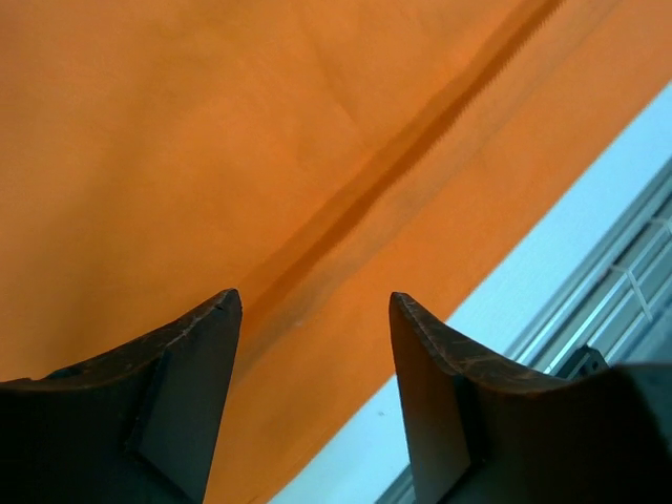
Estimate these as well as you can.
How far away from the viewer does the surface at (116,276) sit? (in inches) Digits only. 6.6
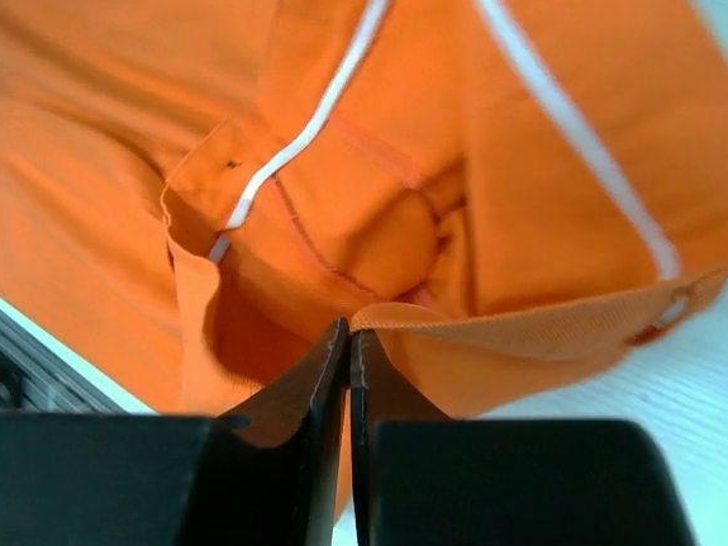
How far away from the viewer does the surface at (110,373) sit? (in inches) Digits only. 19.1
